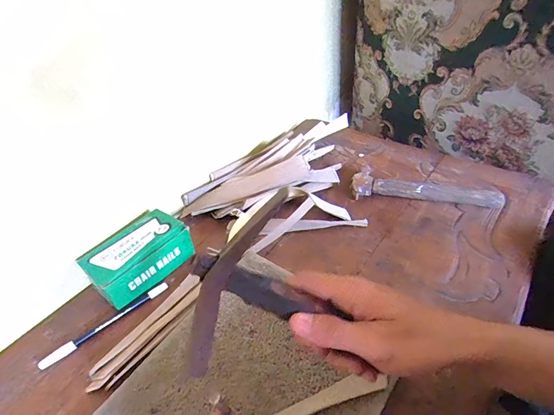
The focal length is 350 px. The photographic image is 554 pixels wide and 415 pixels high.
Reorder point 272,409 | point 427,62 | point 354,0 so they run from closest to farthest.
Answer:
point 272,409, point 427,62, point 354,0

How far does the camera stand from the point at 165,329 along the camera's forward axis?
385 millimetres

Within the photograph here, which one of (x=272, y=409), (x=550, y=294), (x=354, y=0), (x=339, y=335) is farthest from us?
(x=354, y=0)

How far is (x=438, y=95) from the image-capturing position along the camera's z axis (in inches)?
23.72

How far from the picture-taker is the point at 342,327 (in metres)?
0.237

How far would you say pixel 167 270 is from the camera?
0.451 metres

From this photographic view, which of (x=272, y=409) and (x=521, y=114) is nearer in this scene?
(x=272, y=409)

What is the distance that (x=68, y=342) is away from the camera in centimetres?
39.4

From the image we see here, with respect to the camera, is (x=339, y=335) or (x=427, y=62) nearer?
(x=339, y=335)

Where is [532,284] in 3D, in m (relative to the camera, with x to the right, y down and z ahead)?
(0.304, 0.091, 0.411)

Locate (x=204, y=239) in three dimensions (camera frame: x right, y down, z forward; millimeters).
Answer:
(-103, 46, 503)

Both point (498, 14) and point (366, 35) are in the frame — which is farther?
point (366, 35)

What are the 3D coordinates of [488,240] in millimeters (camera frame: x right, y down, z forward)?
(283, 44, 464)

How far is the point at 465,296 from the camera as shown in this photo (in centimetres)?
40.3

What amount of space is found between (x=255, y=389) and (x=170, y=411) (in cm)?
7.9

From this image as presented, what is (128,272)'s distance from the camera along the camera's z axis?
41.9 cm

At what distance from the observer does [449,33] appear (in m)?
0.536

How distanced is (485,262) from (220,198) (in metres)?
0.373

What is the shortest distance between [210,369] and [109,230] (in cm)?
69.4

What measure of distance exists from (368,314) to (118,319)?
1.007ft

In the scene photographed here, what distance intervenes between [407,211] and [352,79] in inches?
15.01

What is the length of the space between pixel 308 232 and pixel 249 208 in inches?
3.71

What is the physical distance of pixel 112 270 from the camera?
1.347 feet
